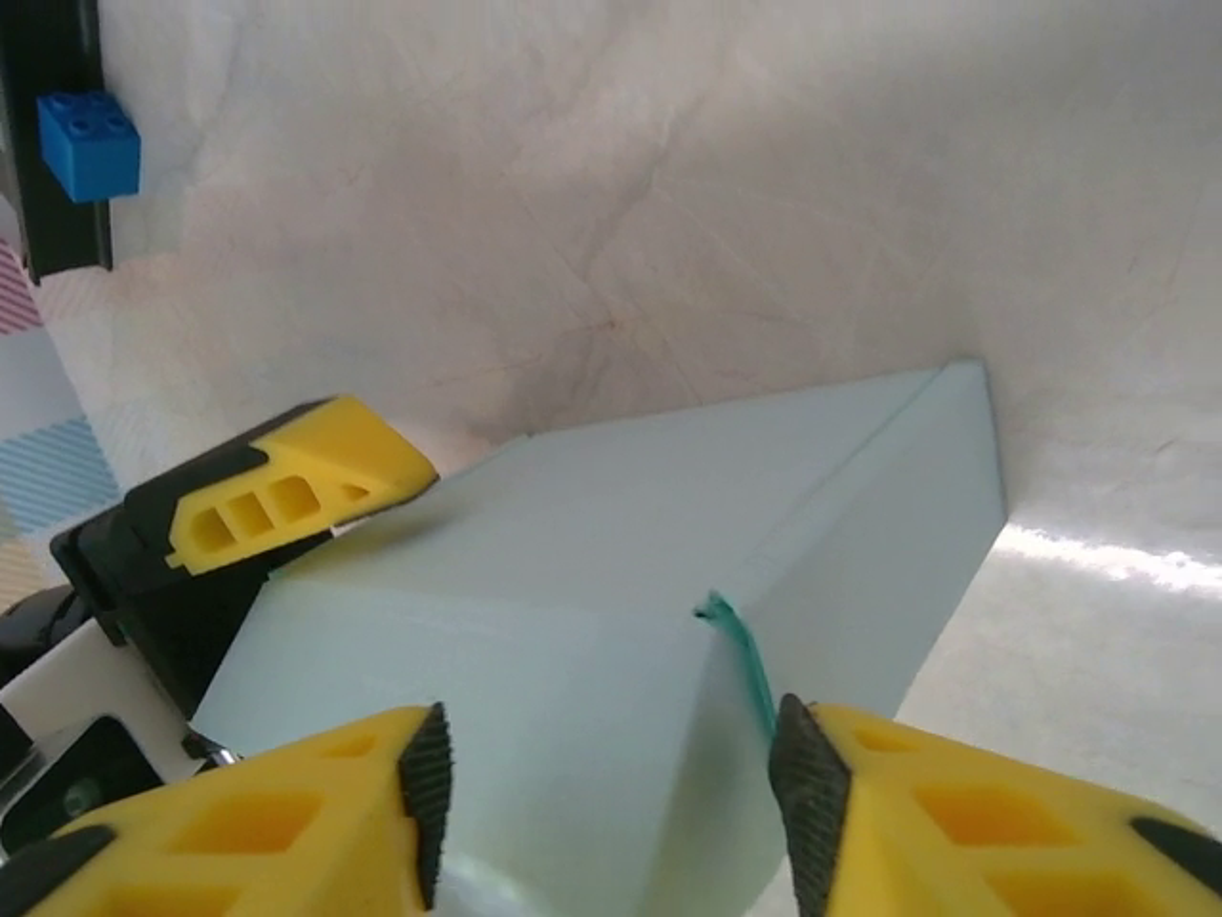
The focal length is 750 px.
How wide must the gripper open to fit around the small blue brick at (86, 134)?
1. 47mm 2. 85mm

1. 47mm

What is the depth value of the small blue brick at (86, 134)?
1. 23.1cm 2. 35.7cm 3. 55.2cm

2. 35.7cm

